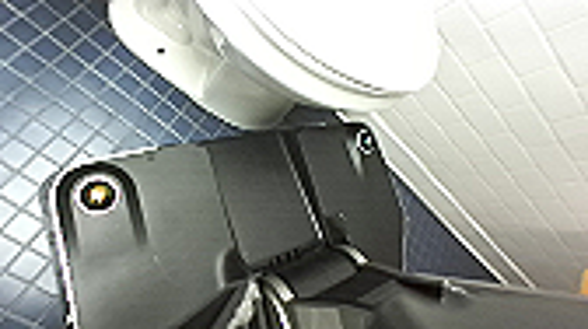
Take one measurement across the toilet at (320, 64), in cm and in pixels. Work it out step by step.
Physical span: about 64.7 cm
Opposite edges: (148, 64), (435, 64)
Span in the image = 435 - 148 = 287 px
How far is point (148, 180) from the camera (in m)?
0.472
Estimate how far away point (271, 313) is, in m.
0.456
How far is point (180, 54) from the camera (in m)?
0.796
